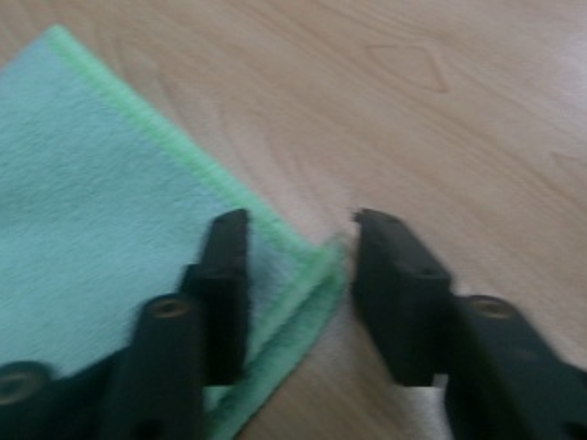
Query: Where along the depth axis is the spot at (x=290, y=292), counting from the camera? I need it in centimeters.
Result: Measured from the camera, the spot at (x=290, y=292) is 9.2 centimeters away.
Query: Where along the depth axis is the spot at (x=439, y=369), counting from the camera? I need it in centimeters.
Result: Measured from the camera, the spot at (x=439, y=369) is 7.5 centimeters away.
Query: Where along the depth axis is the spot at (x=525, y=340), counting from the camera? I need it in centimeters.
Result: Measured from the camera, the spot at (x=525, y=340) is 6.3 centimeters away.
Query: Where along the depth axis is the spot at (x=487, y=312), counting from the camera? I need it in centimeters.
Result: Measured from the camera, the spot at (x=487, y=312) is 6.9 centimeters away.
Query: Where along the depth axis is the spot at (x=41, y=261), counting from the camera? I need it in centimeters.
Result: Measured from the camera, the spot at (x=41, y=261) is 9.5 centimeters away.
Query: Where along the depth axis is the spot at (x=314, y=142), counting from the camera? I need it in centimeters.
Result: Measured from the camera, the spot at (x=314, y=142) is 12.7 centimeters away.
